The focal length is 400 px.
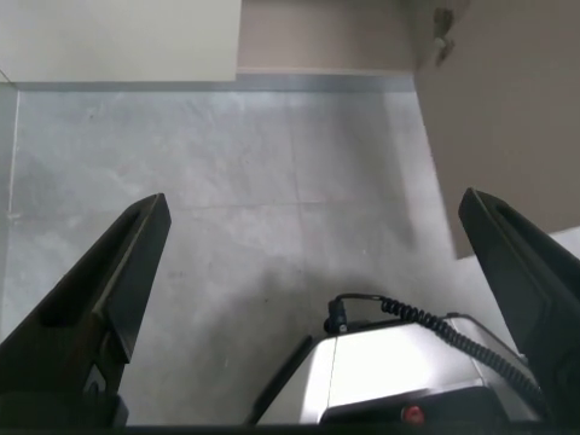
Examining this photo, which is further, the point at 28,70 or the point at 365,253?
the point at 365,253

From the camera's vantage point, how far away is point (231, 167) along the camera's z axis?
2.605 feet

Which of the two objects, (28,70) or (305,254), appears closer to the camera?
(28,70)

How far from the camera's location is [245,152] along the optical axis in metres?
0.806

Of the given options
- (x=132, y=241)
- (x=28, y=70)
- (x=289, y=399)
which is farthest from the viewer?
(x=28, y=70)

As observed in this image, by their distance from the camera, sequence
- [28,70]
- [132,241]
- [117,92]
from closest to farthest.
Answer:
[132,241] → [28,70] → [117,92]

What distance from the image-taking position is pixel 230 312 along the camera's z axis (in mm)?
730

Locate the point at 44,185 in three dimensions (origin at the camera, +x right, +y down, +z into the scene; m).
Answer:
(-0.456, -0.059, 0.720)

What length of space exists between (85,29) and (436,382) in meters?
0.685

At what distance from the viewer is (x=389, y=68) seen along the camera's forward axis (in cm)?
75.8

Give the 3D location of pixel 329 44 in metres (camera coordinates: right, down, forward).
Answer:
(0.074, -0.327, 0.744)

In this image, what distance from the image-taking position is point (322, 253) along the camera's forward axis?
787mm

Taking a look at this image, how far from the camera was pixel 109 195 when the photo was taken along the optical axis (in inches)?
29.13

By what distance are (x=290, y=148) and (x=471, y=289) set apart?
48.7cm

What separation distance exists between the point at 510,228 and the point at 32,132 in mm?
845

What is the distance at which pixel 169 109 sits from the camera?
2.600ft

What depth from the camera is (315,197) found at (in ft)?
2.674

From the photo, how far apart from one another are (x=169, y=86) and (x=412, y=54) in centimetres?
49.1

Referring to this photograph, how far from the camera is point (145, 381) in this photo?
0.678m

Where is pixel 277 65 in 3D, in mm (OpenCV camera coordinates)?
(-23, -269, 699)

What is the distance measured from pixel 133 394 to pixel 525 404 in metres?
0.616

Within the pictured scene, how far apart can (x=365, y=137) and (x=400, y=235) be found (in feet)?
0.742
